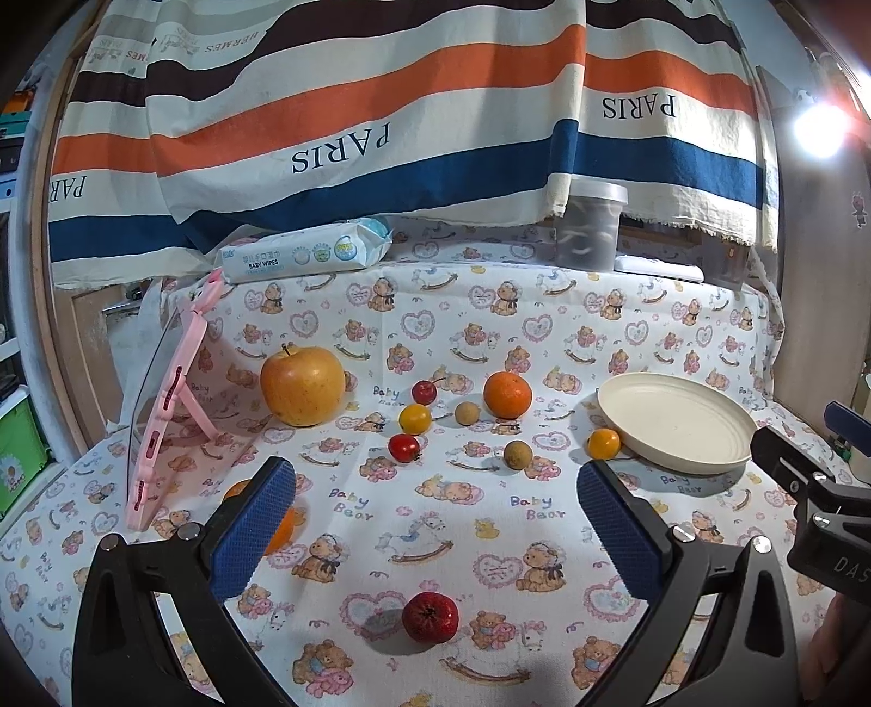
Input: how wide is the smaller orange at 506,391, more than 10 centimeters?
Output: No
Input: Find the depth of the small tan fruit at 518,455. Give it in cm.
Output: 24.8 centimeters
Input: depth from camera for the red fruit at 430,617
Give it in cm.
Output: 12.0 centimeters
